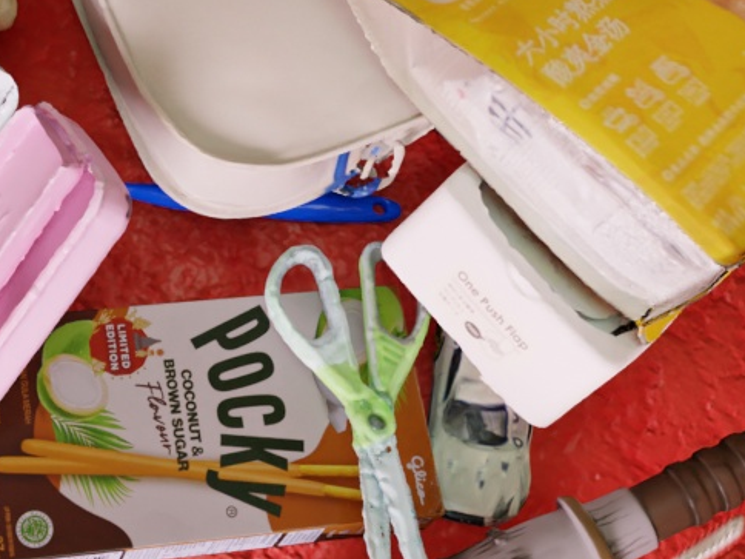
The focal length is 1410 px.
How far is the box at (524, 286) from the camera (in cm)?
59.5
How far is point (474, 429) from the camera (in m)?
0.604
